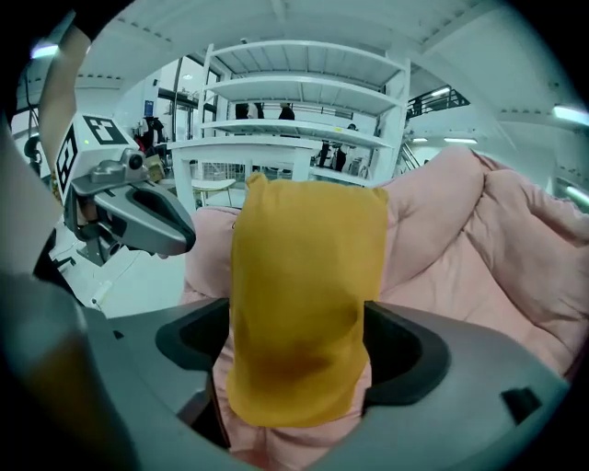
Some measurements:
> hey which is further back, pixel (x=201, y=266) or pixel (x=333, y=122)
pixel (x=333, y=122)
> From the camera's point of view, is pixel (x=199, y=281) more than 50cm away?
no
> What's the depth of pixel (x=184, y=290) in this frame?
24.7cm
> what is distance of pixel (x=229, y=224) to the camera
20.8cm
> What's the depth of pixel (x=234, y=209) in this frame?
23.7cm
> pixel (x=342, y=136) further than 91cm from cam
yes
